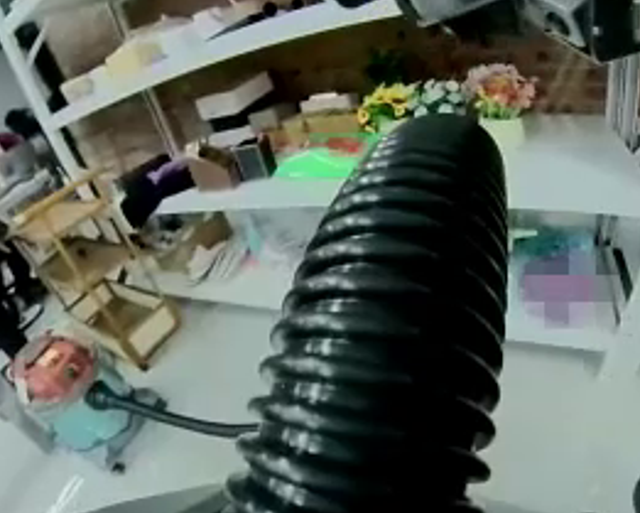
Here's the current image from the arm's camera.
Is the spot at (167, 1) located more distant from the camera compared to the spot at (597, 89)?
Yes.
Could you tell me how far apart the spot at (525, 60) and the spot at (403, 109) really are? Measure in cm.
Approximately 54.8 cm.
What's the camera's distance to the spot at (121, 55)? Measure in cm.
I'd estimate 106.4 cm.
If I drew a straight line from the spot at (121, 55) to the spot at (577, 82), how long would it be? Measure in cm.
It's about 152.0 cm.
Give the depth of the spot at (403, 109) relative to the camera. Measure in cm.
It's about 105.1 cm away.
